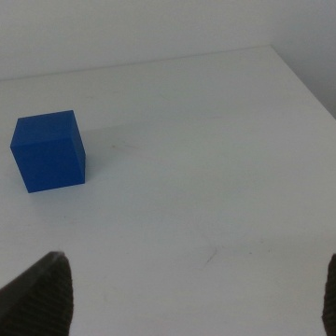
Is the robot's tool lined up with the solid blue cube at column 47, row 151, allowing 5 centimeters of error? no
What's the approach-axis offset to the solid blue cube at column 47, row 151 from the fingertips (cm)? About 24.2 centimeters along the axis.
